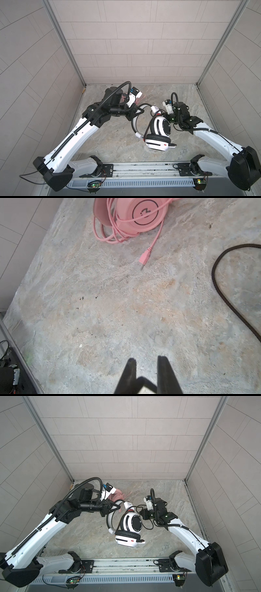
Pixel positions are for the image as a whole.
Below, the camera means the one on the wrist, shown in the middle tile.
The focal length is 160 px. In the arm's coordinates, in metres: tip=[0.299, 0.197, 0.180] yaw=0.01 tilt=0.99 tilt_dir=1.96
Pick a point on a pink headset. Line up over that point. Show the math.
Pink headset: at (143, 204)
Where the gripper would land: (202, 357)
Error right in the image ≈ -0.053 m
Error up in the image ≈ 0.232 m
Image right, in the arm's axes = (cos(yaw), sin(yaw)) = (cos(0.01), sin(0.01)) = (1.000, 0.010)
Image up, in the arm's axes = (-sin(yaw), cos(yaw)) = (-0.010, 1.000)
Move = error right × image right + error up × image up = -0.053 × (1.000, 0.010) + 0.232 × (-0.010, 1.000) = (-0.055, 0.231) m
New position = tip + move = (0.299, 0.197) + (-0.055, 0.231) = (0.244, 0.428) m
Distance to move = √((-0.055)² + 0.231²) = 0.237 m
Lined up before the move (within 0.02 m)? 0.237 ≥ 0.02, so no
